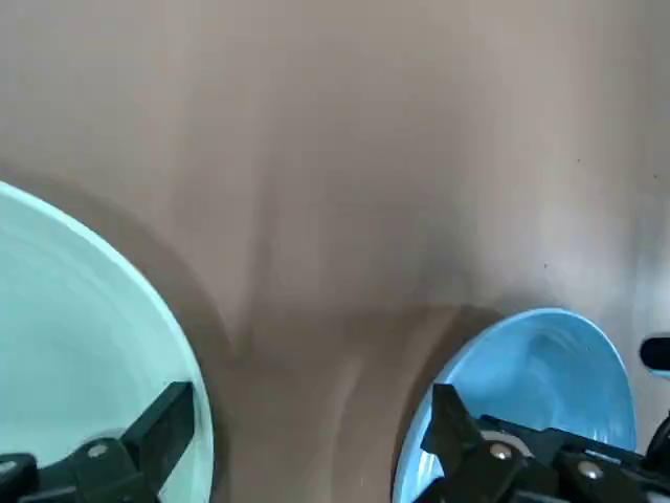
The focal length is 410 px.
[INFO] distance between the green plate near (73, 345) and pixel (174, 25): 5 inches
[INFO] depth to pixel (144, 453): 4 inches
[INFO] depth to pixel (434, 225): 9 inches
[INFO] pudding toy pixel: no pudding toy visible
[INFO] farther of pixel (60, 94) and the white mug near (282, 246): not in this picture
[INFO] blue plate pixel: (545, 355)
